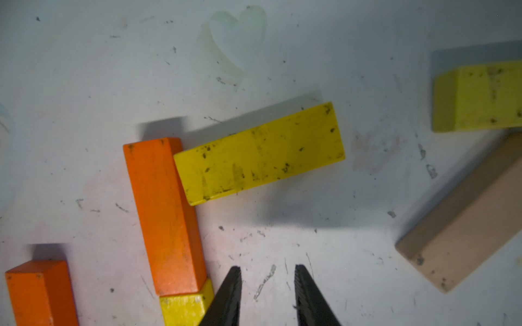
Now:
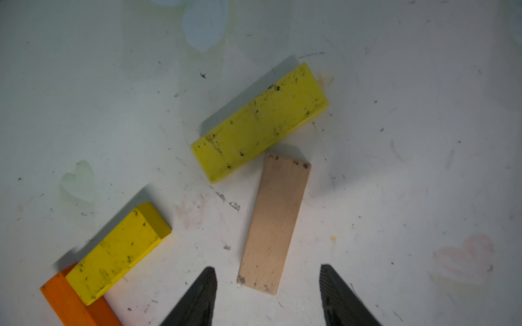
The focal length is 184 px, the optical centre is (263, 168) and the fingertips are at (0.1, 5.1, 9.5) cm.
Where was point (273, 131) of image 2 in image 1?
out of view
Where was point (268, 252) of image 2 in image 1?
[472, 244]
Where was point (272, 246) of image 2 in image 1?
[481, 240]
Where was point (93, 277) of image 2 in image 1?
[220, 172]
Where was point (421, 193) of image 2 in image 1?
out of view
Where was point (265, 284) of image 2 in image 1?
[444, 277]
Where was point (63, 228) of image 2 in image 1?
[179, 85]
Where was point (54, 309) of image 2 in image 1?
[134, 183]
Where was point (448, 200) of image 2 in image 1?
out of view
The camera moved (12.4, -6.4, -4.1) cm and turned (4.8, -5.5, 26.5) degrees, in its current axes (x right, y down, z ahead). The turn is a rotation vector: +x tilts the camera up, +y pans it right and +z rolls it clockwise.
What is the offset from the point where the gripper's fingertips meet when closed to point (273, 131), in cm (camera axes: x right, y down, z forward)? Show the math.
In image 1: out of view, so can't triangulate
Estimated depth ~ 11.9 cm
Right of the camera ~ 0.7 cm
Down from the camera ~ -2.2 cm
From the fingertips = (right, down, depth) - fingertips = (0.7, -2.2, 11.9) - (0.1, 5.1, 9.5) = (0.6, -7.3, 2.4) cm
Between the fingers? no
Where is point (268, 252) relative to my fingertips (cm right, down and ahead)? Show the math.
In image 1: (472, 244)
Lens distortion: small
With the camera's turn undone = (472, 244) rotated by (-4.8, 5.5, -26.5) degrees = (540, 150)
Disparity in x = 540 - 268 = 272 px
Pixels from centre = 540 - 263 = 277 px
Depth = (focal length * move right - pixels from centre * move ahead) / disparity = (184 * 12.4 - 277 * (-4.1)) / 272 = (2281.6 - (-1135.7)) / 272 = 3417.3 / 272 = 12.6 cm
Right of the camera ~ 0.3 cm
Down from the camera ~ 5.3 cm
From the fingertips = (right, down, depth) - fingertips = (0.3, 5.3, 12.6) - (0.1, 5.1, 9.5) = (0.2, 0.2, 3.1) cm
Between the fingers? no
